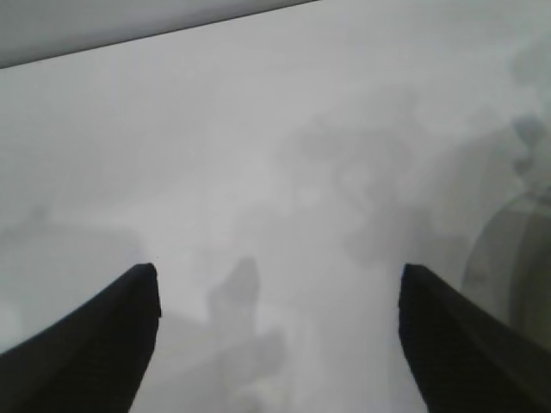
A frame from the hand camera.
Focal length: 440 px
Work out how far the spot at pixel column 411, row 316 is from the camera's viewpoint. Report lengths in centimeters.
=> 11.4 cm
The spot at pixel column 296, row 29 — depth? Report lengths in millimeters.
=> 320 mm
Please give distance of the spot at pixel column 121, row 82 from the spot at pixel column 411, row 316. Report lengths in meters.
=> 0.229 m
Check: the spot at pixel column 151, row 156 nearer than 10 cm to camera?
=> no
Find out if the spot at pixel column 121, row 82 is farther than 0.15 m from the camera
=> yes
